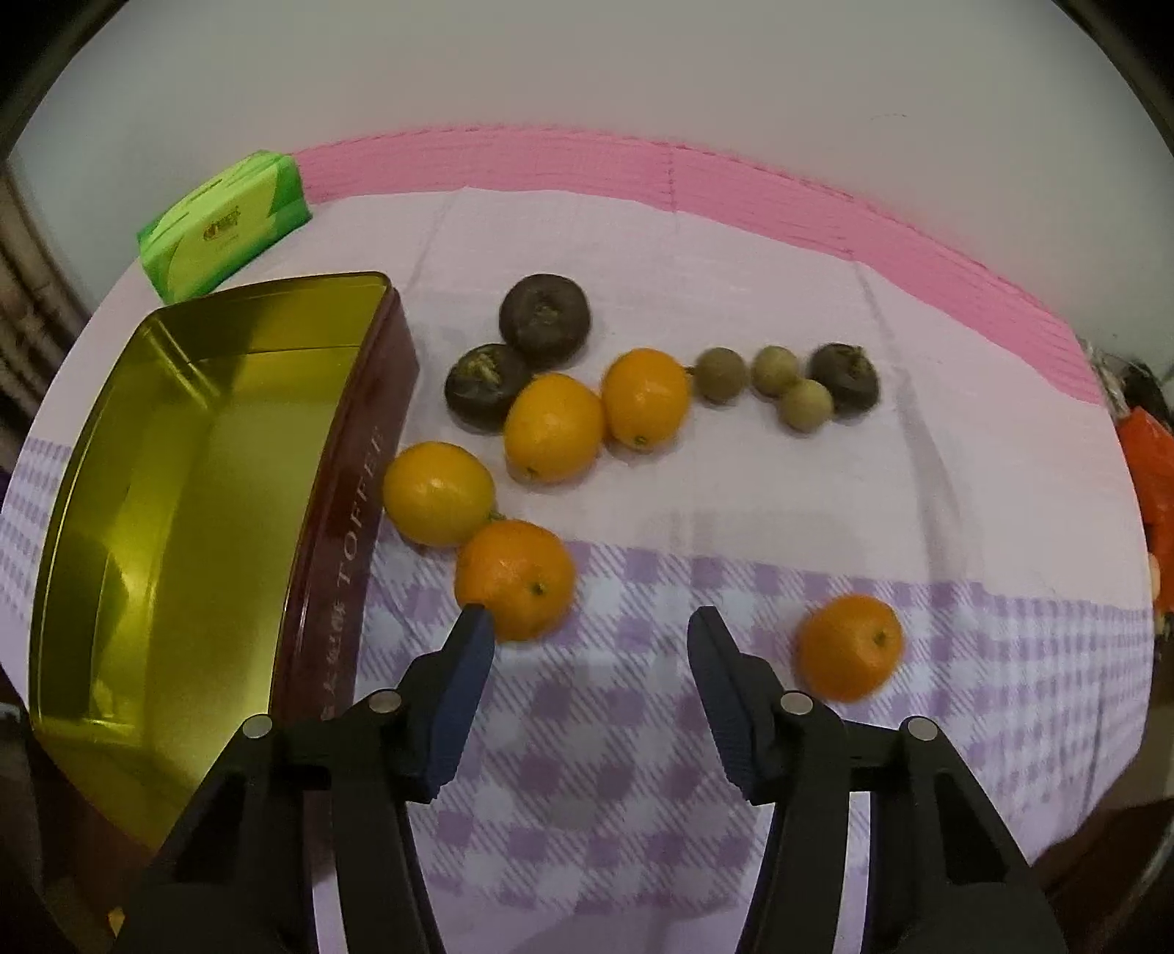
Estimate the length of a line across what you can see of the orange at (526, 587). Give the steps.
Real span ≈ 3.5 cm
Edges: (473, 538), (561, 618)
Apparent span = sqrt((561 - 473)^2 + (618 - 538)^2) = 119 px
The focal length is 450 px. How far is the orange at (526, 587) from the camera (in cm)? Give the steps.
Depth = focal length * real span / apparent span = 450 * 3.5 / 119 = 13.2 cm
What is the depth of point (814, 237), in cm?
26.8
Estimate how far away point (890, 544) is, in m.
0.170
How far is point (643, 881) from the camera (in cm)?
10.8
